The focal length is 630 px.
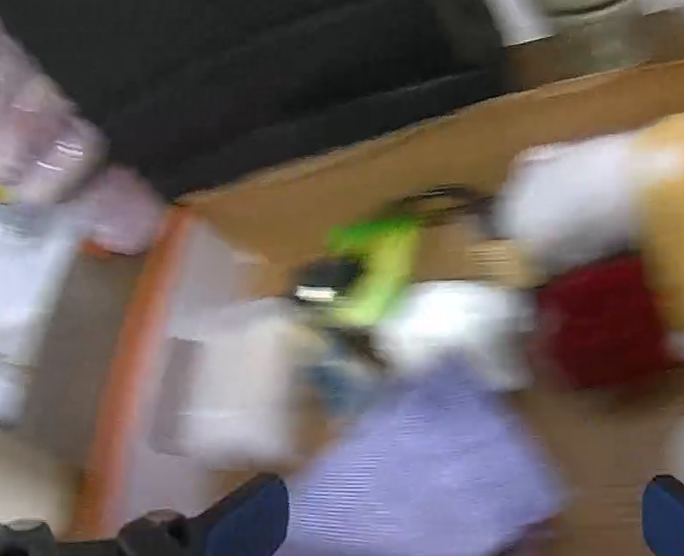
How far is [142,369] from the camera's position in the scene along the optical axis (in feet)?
1.078

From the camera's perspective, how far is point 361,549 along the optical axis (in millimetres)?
250

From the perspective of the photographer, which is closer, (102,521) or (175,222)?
(102,521)

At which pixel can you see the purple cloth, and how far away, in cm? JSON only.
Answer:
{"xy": [414, 512], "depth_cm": 25.2}

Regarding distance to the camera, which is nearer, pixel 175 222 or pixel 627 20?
pixel 627 20

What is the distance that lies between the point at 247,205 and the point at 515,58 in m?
0.207

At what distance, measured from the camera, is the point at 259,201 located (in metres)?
0.377

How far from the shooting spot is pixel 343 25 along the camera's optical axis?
12.58 inches

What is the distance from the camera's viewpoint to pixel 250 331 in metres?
0.335

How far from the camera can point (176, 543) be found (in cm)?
8.4

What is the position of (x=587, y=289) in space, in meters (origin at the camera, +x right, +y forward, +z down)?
(0.099, 0.245, 0.004)

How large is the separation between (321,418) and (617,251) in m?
0.169

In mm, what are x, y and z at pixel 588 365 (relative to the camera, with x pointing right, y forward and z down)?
(100, 242, 35)

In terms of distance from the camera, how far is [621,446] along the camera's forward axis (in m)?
0.236

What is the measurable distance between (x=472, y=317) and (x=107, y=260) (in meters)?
0.404

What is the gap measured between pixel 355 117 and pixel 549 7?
0.133 meters

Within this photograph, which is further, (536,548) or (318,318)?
(318,318)

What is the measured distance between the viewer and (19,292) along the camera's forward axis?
92.1 cm
